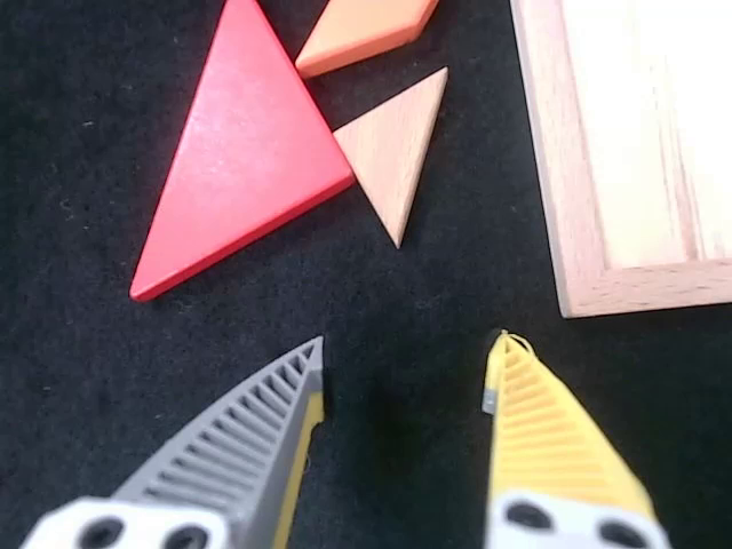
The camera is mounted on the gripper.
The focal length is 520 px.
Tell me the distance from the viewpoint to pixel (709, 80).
5.1 in.
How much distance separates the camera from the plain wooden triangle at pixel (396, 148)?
5.5 in.
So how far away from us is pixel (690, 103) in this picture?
5.1 in.
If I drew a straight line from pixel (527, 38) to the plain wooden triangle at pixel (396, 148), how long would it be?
1.6 in.
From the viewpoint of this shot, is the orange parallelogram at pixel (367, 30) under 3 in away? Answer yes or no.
No.
